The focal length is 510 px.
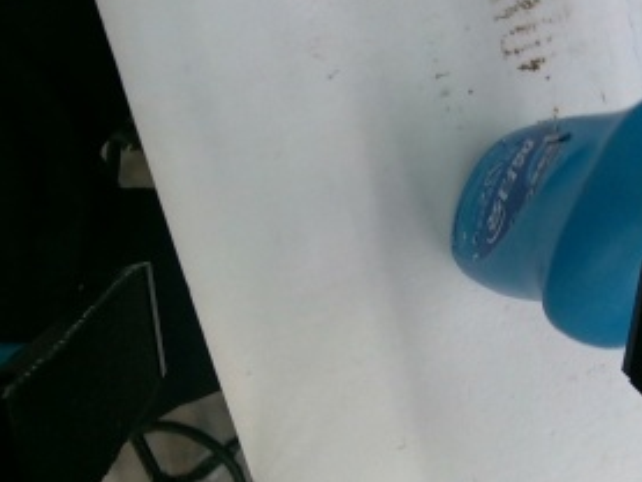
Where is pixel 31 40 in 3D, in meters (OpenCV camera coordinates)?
(-0.217, -0.151, 0.385)

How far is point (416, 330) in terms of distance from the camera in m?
0.31

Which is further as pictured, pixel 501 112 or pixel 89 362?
pixel 501 112

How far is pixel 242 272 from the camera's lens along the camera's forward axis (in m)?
0.31

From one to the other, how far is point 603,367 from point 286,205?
0.732 feet

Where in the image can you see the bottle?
(589, 225)

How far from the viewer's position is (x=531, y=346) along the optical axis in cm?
30.9

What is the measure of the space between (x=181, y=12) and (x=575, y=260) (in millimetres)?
263

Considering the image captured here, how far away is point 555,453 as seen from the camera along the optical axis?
31.3 centimetres

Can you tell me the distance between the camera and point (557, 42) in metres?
0.29

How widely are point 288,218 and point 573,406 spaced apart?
21.5 centimetres

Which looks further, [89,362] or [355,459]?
[355,459]

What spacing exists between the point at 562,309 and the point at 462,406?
0.18m

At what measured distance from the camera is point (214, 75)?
0.31 metres

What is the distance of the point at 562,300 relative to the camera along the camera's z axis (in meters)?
0.16

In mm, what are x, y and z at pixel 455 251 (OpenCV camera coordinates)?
(79, 6, 294)

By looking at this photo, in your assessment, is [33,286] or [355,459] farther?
[33,286]

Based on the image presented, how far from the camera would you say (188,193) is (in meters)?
0.31
